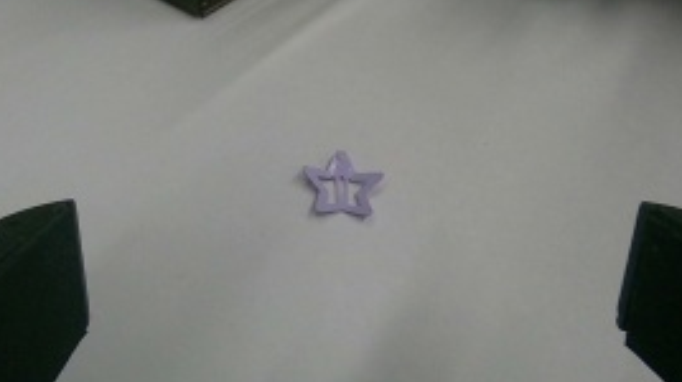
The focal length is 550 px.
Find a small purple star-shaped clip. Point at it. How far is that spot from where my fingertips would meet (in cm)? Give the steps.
Where the fingertips would meet: pixel (350, 220), depth ~ 11.4 cm
Small purple star-shaped clip: pixel (349, 202), depth ~ 19.4 cm
Forward = object depth - fingertip depth = 19.4 - 11.4 = 8.0 cm
Right of the fingertips ~ 0.7 cm
Down from the fingertips ~ -0.1 cm
Distance = sqrt(forward**2 + right**2 + down**2) = sqrt(8.0**2 + 0.7**2 + (-0.1)**2) = 8.0 cm
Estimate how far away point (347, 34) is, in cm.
26.2
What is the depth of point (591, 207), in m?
0.207
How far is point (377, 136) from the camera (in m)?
0.218
